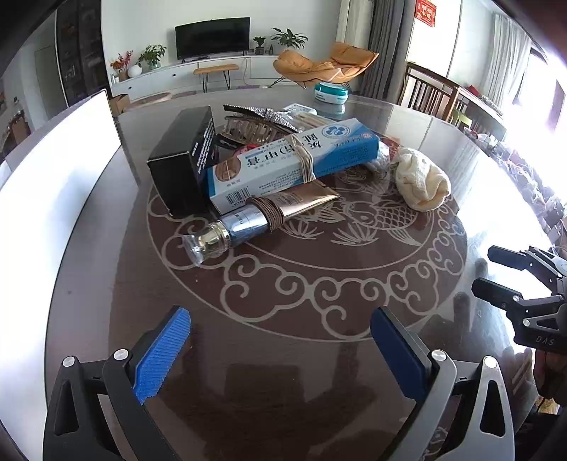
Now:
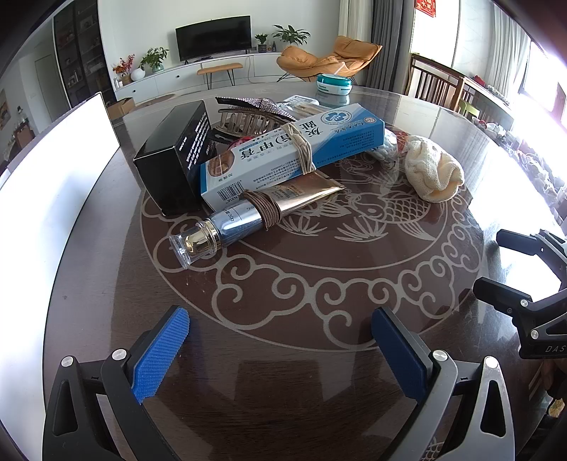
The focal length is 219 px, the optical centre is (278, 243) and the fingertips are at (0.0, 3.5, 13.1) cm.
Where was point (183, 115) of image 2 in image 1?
[192, 120]
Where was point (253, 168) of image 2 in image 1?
[260, 176]
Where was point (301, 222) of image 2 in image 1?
[301, 227]
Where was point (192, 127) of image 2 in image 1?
[200, 132]
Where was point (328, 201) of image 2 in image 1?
[325, 208]
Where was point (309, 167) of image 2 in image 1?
[310, 177]
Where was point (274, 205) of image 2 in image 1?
[278, 210]
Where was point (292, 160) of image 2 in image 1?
[295, 170]
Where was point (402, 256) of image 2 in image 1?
[391, 259]
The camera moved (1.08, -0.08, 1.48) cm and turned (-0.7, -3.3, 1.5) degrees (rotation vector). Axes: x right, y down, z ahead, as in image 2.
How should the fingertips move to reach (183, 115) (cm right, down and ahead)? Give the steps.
In image 1: (192, 120)
Lens distortion: too large to triangulate
Depth by eye ≈ 15.2 cm
Right of the camera ≈ -8.2 cm
Down from the camera ≈ -11.1 cm
From the fingertips = (right, down, depth) - fingertips = (-8.2, -11.1, 15.2) - (0.0, 3.5, 13.1) = (-8.2, -14.6, 2.1) cm
Would the fingertips close on that exact spot? no
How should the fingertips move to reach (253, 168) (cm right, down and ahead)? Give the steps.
In image 1: (260, 176)
Lens distortion: small
Corrected for the turn = (260, 176) rotated by (0.7, 3.3, -1.5) degrees = (271, 174)
Disparity in x = 271 - 253 = 18 px
Pixels from centre = 271 - 278 = -7 px
Depth = (focal length × move right - pixels from centre × move ahead) / disparity = (219 × 1.08 - (-7) × 1.48) / 18 = (236.52 - (-10.36)) / 18 = 246.88 / 18 = 13.7 cm
Right of the camera ≈ -1.6 cm
Down from the camera ≈ -4.9 cm
From the fingertips = (right, down, depth) - fingertips = (-1.6, -4.9, 13.7) - (0.0, 3.5, 13.1) = (-1.6, -8.4, 0.6) cm
Would the fingertips close on that exact spot? no
